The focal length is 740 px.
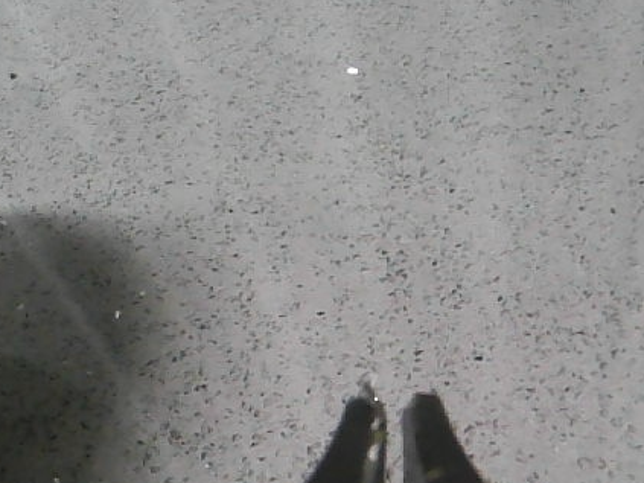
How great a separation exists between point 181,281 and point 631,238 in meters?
0.172

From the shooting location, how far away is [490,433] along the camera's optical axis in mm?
226

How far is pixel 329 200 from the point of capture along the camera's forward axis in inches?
12.32

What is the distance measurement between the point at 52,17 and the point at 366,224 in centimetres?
27.4

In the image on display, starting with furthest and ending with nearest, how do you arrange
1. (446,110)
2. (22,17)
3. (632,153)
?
(22,17) > (446,110) > (632,153)

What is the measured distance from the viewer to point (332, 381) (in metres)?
0.251

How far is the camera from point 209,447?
24.3 cm

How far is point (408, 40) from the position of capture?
386 mm

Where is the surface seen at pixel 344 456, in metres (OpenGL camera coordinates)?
(0.003, -0.027, -0.093)

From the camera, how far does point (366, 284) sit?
27.8 cm

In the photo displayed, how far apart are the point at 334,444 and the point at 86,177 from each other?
0.929ft

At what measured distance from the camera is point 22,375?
0.277 meters

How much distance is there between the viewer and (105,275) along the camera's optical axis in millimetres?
306

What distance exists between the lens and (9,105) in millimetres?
405

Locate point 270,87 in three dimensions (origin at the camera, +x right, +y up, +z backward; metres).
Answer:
(-0.026, 0.077, -0.377)

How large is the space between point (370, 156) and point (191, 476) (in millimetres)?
156

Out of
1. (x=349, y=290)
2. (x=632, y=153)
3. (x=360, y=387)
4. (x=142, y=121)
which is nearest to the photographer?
(x=360, y=387)

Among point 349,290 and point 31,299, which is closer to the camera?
point 349,290

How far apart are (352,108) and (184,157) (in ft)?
0.265

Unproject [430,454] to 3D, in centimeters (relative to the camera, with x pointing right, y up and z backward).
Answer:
(1.3, -2.7, -9.2)

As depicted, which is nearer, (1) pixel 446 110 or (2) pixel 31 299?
(2) pixel 31 299

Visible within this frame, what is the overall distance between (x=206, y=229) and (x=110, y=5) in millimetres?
218

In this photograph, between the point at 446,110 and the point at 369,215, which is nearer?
the point at 369,215
